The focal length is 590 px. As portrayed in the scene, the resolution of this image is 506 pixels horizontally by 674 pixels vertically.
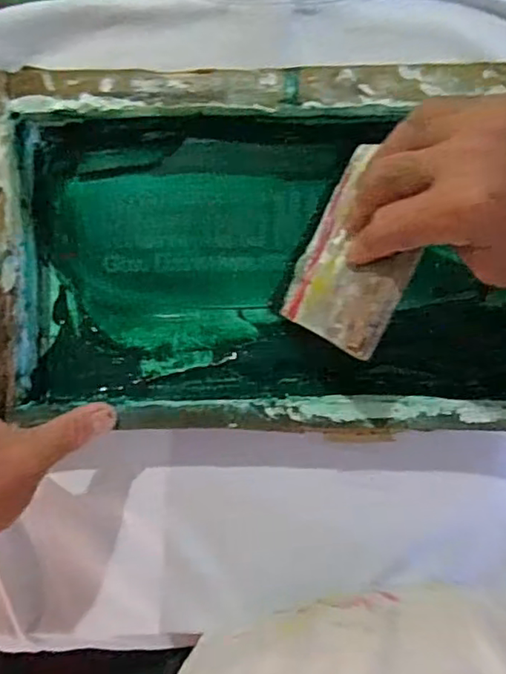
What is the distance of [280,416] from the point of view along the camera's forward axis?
0.398 metres

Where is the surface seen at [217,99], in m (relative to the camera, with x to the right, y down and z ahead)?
(-0.023, -0.153, 0.380)

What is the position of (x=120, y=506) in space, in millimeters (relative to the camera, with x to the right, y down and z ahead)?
(-100, 128, 446)

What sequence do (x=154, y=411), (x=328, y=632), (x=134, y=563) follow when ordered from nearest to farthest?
(x=328, y=632), (x=154, y=411), (x=134, y=563)

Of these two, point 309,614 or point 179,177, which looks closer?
point 309,614

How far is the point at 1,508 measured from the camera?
0.363 meters

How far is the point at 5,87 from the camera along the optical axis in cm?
38.2

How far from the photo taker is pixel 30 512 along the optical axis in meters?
0.449

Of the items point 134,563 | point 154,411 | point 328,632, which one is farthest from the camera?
point 134,563

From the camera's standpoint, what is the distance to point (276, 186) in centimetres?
42.5

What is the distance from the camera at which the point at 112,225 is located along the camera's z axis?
1.405 ft

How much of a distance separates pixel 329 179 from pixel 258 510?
253 millimetres

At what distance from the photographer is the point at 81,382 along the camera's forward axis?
0.429 m

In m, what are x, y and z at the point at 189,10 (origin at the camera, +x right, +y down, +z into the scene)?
(-0.044, -0.228, 0.411)

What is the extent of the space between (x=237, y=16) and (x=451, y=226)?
0.239 meters

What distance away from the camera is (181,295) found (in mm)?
434

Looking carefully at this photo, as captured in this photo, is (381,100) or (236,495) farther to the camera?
(236,495)

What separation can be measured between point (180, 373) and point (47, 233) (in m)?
0.139

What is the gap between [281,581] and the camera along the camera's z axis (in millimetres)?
455

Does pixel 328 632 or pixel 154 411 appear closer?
pixel 328 632

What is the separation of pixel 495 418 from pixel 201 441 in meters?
0.210

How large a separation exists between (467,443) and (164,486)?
0.762 ft

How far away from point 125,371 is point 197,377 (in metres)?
0.053
